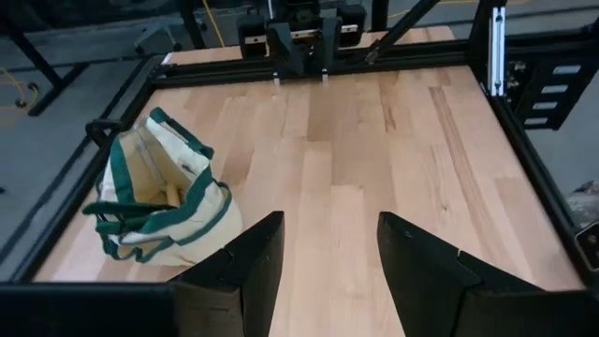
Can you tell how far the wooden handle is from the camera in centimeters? approx. 40.7 centimeters
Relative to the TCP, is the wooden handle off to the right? no
